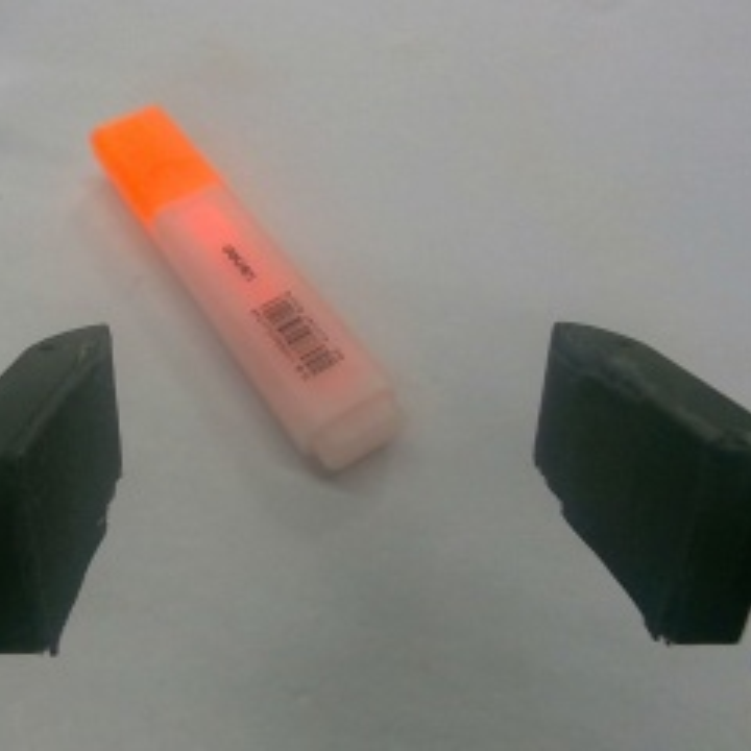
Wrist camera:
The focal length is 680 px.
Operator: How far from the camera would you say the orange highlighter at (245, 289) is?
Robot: The distance between the lens and the orange highlighter at (245, 289) is 16.0 centimetres.
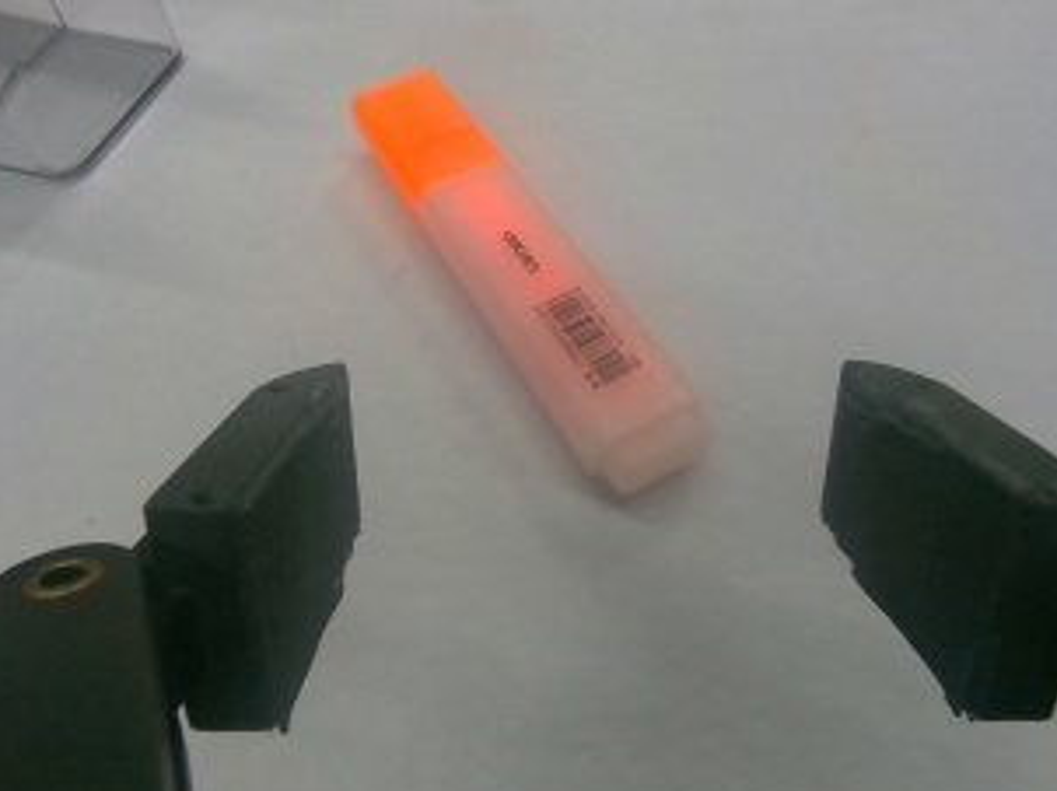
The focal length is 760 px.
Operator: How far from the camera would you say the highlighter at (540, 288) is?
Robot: The distance between the lens and the highlighter at (540, 288) is 15.2 centimetres.
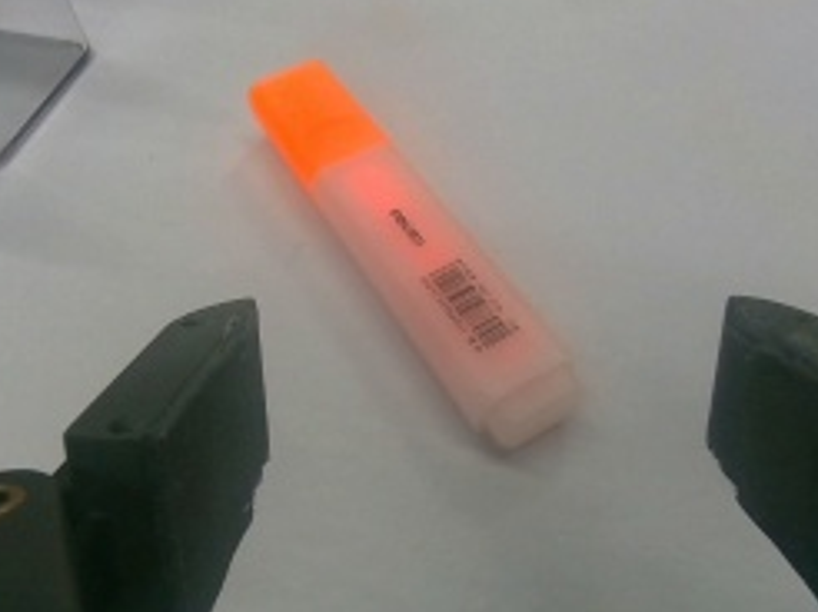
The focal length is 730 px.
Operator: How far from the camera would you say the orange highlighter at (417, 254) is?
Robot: The distance between the lens and the orange highlighter at (417, 254) is 16.0 centimetres.
